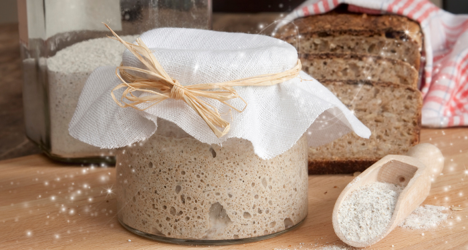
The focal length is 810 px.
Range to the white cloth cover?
Approx. 42.1 cm.
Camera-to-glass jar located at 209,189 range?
Approx. 43.7 cm.
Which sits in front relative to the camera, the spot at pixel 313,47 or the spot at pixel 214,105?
The spot at pixel 214,105.
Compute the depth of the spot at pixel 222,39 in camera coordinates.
Approx. 46.1 cm.
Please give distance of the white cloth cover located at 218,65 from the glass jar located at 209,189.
Approx. 6.8 cm.
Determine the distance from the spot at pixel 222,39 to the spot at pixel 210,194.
Approx. 9.0 cm.
